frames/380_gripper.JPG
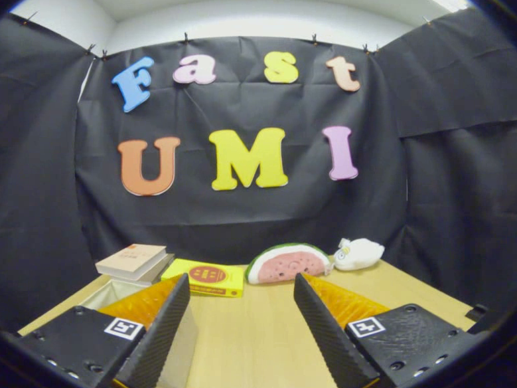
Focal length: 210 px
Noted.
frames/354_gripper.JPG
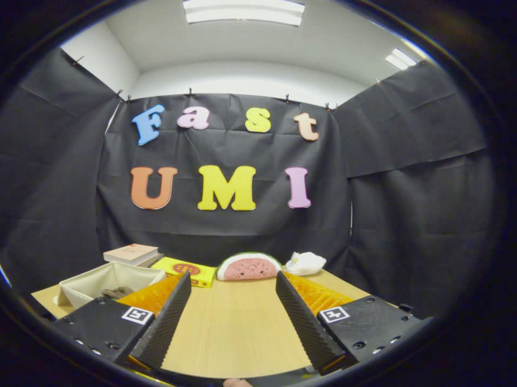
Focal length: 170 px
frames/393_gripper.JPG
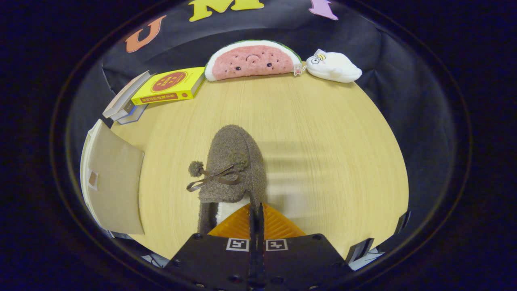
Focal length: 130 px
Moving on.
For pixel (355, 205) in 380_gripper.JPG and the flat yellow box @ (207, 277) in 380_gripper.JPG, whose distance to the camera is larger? Pixel (355, 205) in 380_gripper.JPG
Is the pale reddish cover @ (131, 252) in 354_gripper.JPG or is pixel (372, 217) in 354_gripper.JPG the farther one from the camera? Pixel (372, 217) in 354_gripper.JPG
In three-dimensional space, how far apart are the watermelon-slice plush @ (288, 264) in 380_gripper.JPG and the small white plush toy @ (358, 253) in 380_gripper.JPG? 25.8 centimetres
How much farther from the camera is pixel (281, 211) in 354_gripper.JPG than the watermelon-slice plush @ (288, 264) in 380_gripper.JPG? 40.8 centimetres
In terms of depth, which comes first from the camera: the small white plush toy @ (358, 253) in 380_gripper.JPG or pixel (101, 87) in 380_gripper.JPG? The small white plush toy @ (358, 253) in 380_gripper.JPG
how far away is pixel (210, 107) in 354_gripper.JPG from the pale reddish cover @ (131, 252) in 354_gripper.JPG 126.9 centimetres
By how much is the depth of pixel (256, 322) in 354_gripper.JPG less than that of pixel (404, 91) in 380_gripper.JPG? 49.0 centimetres
